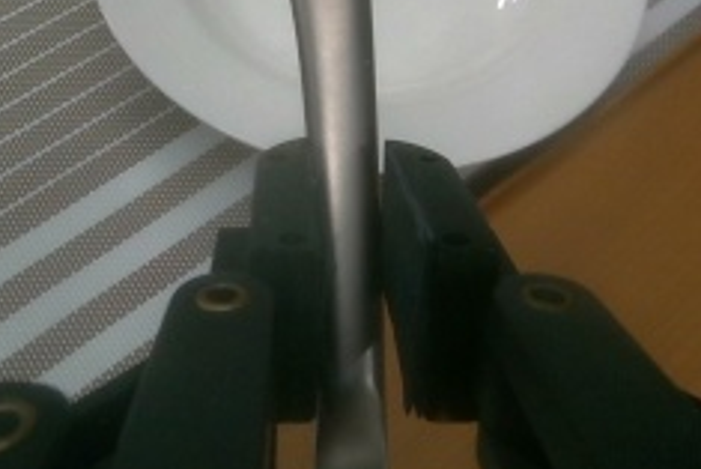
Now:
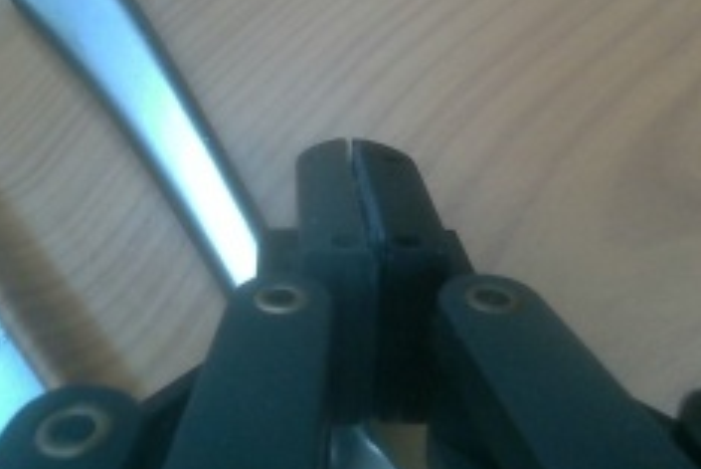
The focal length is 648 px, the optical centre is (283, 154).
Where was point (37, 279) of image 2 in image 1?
out of view
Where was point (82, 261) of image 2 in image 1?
out of view
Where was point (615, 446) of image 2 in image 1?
on the gripper
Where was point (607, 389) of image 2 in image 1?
on the gripper
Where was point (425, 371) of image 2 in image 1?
on the gripper
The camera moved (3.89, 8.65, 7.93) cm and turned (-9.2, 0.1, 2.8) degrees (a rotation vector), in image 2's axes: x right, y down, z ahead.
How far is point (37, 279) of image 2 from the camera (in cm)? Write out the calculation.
Same point in image 1: out of view, so can't triangulate
Estimated depth ≈ 10.8 cm
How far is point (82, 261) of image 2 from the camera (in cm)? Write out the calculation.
Same point in image 1: out of view, so can't triangulate
Estimated depth ≈ 11.1 cm
